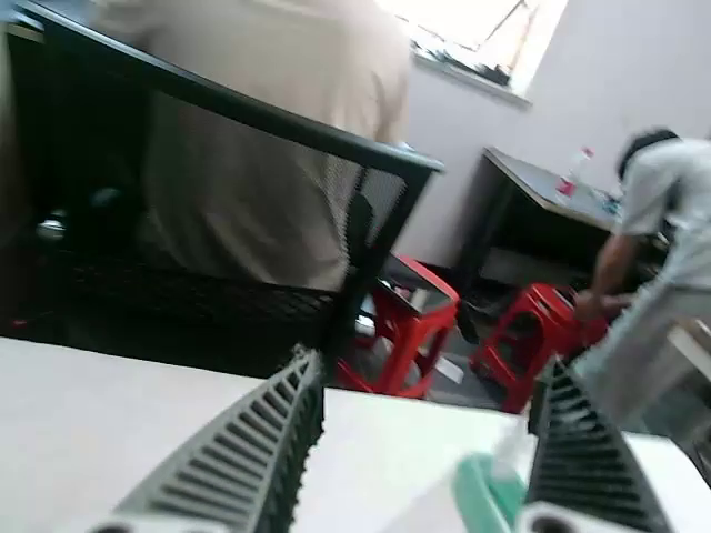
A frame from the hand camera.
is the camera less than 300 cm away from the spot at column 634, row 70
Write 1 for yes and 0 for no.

1

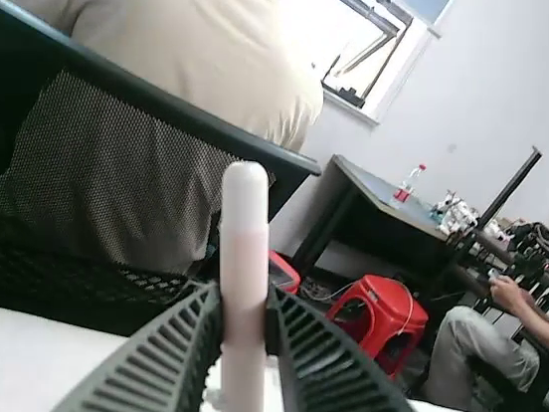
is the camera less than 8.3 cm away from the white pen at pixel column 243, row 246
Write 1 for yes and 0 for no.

0

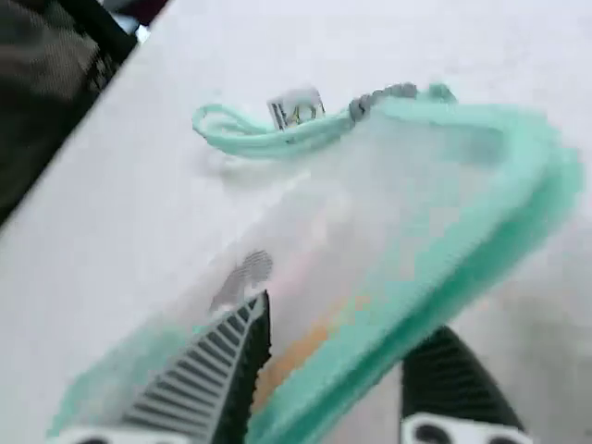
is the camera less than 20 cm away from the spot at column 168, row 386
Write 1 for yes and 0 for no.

1

